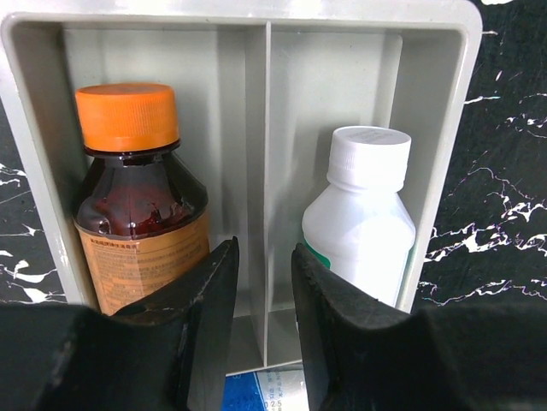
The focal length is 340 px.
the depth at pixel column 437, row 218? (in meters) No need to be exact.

It's 0.19 m away.

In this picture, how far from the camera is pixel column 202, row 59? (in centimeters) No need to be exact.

That's 12 cm.

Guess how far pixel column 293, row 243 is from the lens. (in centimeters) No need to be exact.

Close to 17 cm.

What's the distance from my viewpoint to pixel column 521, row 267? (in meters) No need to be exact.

0.22 m from the camera.

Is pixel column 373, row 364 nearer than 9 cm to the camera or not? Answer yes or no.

yes

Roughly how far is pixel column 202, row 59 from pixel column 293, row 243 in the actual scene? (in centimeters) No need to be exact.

~9 cm

